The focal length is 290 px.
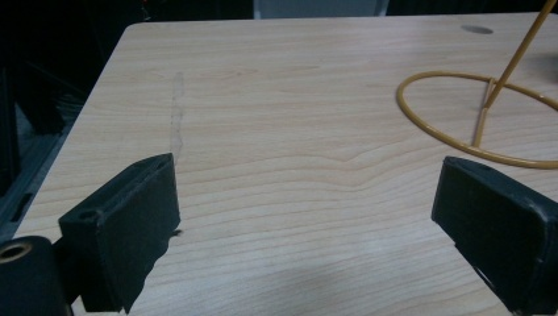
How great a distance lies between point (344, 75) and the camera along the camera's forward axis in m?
0.32

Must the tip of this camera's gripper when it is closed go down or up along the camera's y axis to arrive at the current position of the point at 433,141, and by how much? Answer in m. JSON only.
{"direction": "up", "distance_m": 0.021}

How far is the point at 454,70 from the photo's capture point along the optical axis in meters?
0.34

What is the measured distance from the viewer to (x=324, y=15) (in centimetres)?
170.0

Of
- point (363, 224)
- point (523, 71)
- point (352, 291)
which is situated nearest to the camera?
point (352, 291)

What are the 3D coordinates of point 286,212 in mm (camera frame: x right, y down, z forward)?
(4, 32, 171)

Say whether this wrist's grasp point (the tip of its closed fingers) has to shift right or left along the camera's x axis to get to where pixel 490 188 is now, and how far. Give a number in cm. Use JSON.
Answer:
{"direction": "right", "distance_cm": 4.4}

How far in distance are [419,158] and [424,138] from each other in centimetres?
2.9

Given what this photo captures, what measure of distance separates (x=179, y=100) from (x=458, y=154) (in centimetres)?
24.1

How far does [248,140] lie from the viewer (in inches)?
8.81

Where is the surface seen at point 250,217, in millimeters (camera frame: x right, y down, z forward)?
(-17, 35, 166)

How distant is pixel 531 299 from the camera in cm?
6.1

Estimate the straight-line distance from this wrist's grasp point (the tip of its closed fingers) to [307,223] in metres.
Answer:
0.06

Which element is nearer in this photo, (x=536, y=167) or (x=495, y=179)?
(x=495, y=179)

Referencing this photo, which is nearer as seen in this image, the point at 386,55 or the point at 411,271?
the point at 411,271

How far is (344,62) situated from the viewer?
1.134 feet

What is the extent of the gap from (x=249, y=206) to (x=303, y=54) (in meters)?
0.25

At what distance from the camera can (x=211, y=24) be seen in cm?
44.3

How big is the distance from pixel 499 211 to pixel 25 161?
51.37 inches

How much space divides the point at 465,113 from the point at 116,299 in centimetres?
29.8

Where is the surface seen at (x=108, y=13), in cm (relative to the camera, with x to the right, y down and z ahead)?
(-67.7, -57.4, 112.4)

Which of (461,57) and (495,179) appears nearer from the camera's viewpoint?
(495,179)

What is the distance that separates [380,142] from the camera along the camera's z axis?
0.741 feet

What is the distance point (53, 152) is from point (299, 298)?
122.1 cm

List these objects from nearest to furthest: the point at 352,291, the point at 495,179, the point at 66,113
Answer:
the point at 495,179 → the point at 352,291 → the point at 66,113

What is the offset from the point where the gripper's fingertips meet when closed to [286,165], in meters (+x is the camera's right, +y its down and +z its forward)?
(-0.005, -0.003, 0.089)

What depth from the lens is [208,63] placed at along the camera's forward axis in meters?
0.33
